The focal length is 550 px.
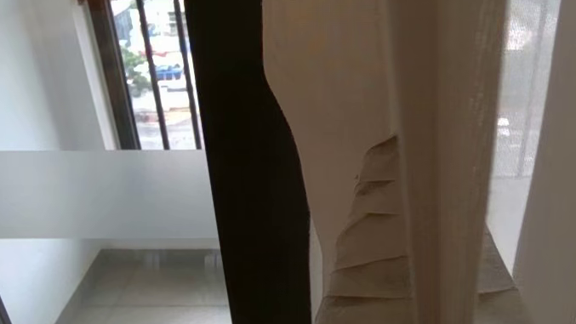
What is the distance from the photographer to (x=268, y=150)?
311mm

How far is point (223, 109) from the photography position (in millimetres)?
303

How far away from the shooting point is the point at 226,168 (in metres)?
0.306

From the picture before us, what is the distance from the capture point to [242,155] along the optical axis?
30.6cm
